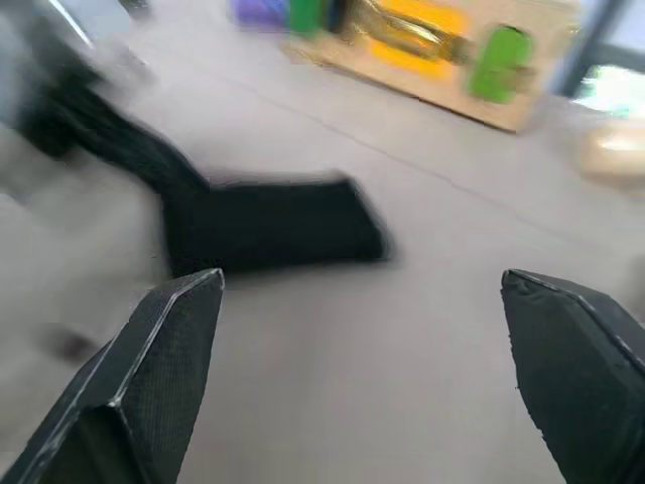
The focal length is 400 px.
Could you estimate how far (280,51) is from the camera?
0.467 m

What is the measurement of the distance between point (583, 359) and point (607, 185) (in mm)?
385

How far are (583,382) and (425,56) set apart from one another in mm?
411

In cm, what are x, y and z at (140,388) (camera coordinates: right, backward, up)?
(-2.7, -6.0, -2.3)

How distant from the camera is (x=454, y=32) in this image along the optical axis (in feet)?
1.266

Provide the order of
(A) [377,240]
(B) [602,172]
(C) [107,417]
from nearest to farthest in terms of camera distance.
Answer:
(C) [107,417]
(A) [377,240]
(B) [602,172]

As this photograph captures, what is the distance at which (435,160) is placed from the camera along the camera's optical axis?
1.170 ft

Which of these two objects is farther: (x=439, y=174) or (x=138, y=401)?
(x=439, y=174)

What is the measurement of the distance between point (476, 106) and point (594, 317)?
39.7 centimetres

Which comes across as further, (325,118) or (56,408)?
(325,118)

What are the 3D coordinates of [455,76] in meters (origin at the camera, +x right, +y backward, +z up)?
(0.141, -0.406, 0.172)

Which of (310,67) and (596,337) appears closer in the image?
(596,337)

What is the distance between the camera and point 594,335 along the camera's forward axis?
0.067 metres

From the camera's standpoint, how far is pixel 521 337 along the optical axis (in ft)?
0.293

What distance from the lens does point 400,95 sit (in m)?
0.447

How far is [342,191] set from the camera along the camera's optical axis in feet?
0.965

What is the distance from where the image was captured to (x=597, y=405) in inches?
2.53

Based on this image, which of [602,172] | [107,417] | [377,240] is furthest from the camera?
[602,172]

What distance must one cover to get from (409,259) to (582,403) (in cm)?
18.8

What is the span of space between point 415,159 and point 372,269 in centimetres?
15.1

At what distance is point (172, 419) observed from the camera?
0.069 m

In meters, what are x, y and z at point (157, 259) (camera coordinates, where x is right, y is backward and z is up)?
(-0.081, -0.198, -0.009)

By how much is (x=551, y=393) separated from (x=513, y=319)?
2.2 centimetres
